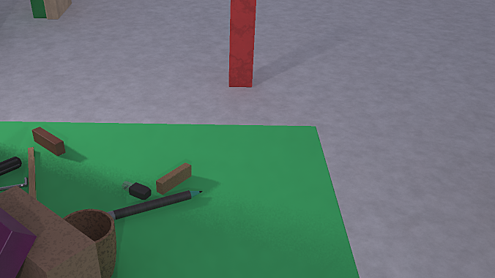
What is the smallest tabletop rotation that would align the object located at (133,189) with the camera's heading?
62 degrees

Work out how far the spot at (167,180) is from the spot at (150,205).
4.9 centimetres

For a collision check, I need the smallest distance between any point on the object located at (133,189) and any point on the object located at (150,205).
1.3 centimetres

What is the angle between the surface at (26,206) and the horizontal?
0 degrees

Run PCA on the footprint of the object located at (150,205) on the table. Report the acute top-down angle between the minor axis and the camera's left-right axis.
60 degrees

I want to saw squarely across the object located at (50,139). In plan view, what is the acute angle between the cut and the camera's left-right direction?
52 degrees

